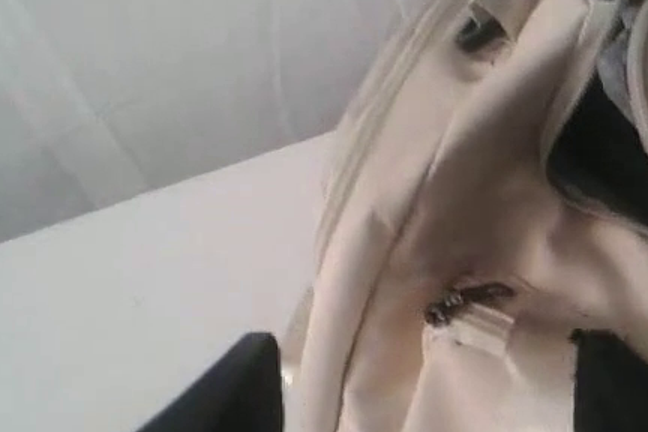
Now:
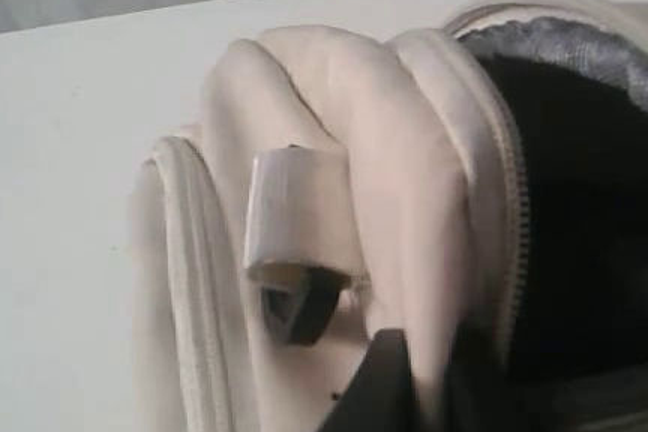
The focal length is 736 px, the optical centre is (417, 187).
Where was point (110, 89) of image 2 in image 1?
[178, 252]
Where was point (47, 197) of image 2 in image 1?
[131, 366]
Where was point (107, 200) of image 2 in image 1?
[186, 362]
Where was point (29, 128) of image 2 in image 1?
[109, 301]
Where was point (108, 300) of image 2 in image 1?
out of view
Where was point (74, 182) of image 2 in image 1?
[154, 348]
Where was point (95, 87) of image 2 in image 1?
[165, 253]
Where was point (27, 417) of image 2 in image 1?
out of view
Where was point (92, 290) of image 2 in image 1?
out of view
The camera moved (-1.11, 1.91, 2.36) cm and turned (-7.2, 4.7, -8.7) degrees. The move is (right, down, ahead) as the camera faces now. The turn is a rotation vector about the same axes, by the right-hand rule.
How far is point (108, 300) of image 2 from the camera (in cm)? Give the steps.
In image 1: out of view, so can't triangulate
Depth ~ 41.5 cm
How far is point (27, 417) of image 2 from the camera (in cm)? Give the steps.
In image 1: out of view, so can't triangulate
Depth ~ 36.4 cm
